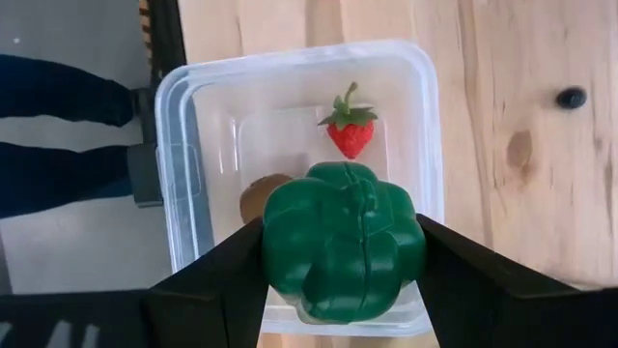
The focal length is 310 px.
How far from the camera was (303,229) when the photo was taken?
8.0cm

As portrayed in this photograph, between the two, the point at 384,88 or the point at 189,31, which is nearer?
the point at 384,88

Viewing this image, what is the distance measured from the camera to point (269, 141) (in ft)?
0.842

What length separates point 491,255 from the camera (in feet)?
0.242

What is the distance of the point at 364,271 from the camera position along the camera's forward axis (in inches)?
2.96

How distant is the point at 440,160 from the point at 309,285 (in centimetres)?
12.3

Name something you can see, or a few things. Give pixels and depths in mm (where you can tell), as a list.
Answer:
- brown kiwi-like ball (263,197)
- red strawberry (350,130): 214 mm
- tupperware (291,68): 184 mm

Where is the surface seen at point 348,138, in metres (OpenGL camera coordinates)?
(0.022, 0.024, -0.216)

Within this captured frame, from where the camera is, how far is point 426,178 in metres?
0.174

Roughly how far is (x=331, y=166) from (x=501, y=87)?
0.631 feet

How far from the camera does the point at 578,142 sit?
0.218 m

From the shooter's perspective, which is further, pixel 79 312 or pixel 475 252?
pixel 475 252

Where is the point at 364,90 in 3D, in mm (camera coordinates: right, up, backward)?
(38, 64, -241)

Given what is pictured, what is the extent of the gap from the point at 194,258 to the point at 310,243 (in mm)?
164

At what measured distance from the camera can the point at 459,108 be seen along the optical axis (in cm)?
23.1

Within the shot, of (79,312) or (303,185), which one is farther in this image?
(303,185)

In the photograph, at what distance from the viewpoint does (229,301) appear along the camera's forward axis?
0.212 ft

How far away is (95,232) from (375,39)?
131.0 centimetres
